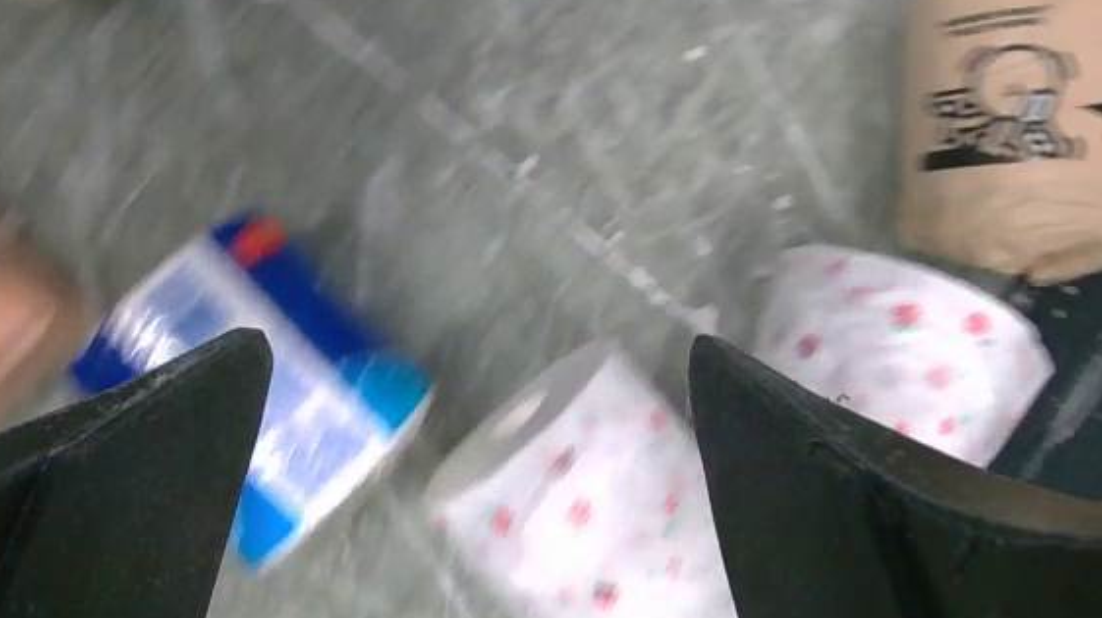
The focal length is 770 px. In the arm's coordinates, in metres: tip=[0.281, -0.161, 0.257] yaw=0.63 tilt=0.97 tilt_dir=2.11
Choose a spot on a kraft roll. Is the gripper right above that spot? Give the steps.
Kraft roll: at (1022, 38)
Spot straight below the gripper: (460, 341)
Offset right in the image ≈ 0.247 m
Offset up in the image ≈ 0.135 m
Image right, in the arm's axes = (cos(yaw), sin(yaw)) = (cos(0.63), sin(0.63)) = (0.808, 0.589)
Image up, in the arm's axes = (-sin(yaw), cos(yaw)) = (-0.589, 0.808)
Move = offset right × image right + offset up × image up = 0.247 × (0.808, 0.589) + 0.135 × (-0.589, 0.808) = (0.120, 0.255) m
Goal = tip + move = (0.281, -0.161) + (0.120, 0.255) = (0.401, 0.094) m
Length of the move = √(0.120² + 0.255²) = 0.282 m
Lined up (within 0.02 m)? 0.282 ≥ 0.02, so no
